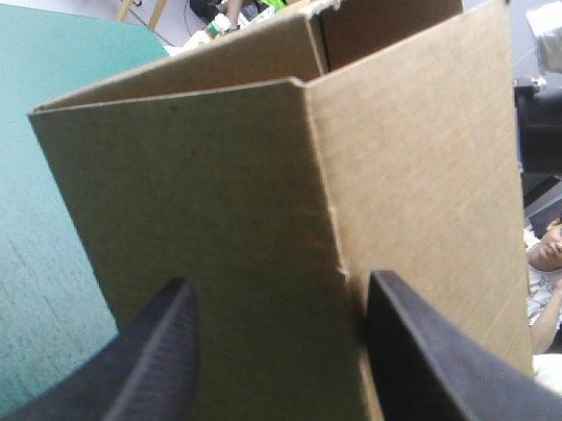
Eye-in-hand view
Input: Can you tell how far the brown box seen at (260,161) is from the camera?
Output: 4.5 inches
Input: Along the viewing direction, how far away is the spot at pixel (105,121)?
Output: 5.7 inches
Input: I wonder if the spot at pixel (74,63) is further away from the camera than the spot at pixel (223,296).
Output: Yes
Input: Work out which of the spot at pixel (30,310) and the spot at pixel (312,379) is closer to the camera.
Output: The spot at pixel (312,379)
